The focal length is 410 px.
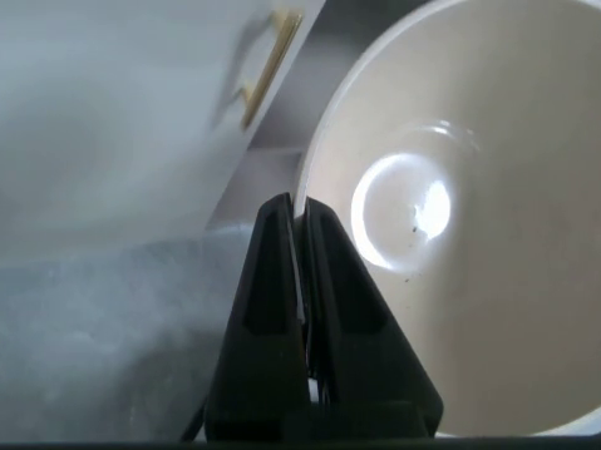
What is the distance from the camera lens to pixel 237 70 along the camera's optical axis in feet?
1.161

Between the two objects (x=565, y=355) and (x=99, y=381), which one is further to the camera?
(x=99, y=381)

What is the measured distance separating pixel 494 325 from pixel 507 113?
0.286ft

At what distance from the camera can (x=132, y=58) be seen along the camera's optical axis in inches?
11.83

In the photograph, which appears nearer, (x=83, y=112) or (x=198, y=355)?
(x=83, y=112)

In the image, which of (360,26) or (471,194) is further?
(360,26)

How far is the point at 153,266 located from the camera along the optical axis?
2.724 feet

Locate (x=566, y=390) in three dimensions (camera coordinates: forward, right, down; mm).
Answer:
(154, 96, 60)

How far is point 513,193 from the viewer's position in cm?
18.2

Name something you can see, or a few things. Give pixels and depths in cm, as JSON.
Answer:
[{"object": "brass-coloured handle", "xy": [267, 69], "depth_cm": 35.6}]

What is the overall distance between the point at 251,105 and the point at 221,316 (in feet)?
1.899

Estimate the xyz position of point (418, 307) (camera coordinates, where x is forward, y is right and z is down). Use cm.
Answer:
(18.2, 5.1, 3.6)

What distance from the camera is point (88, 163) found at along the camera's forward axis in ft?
1.384

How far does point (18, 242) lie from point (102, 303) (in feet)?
0.760

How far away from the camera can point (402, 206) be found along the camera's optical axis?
18.0cm

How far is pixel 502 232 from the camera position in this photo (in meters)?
0.185

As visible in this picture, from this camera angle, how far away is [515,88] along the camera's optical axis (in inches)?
6.36

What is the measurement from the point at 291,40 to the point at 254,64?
4.1 centimetres
